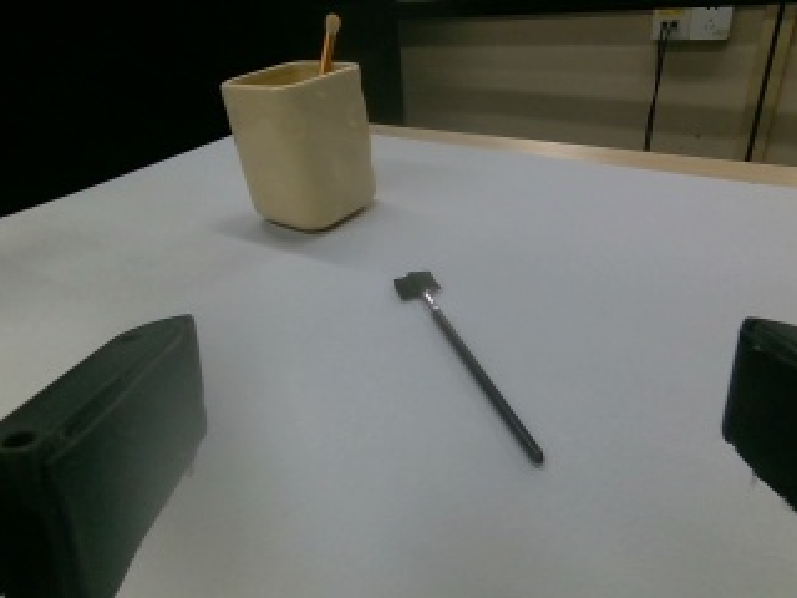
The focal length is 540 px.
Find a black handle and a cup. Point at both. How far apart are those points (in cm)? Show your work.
Black handle: pixel (536, 454), depth ~ 21.5 cm
Cup: pixel (297, 118), depth ~ 36.6 cm
Offset in the image plane ~ 22.4 cm
Depth offset = 36.6 - 21.5 = 15.1 cm
Straight-line distance = sqrt(offset in the image plane**2 + depth offset**2) = sqrt(22.4**2 + 15.1**2) = 27.0 cm
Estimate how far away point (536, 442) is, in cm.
22.5
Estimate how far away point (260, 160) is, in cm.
39.9
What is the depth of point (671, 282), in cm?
30.9
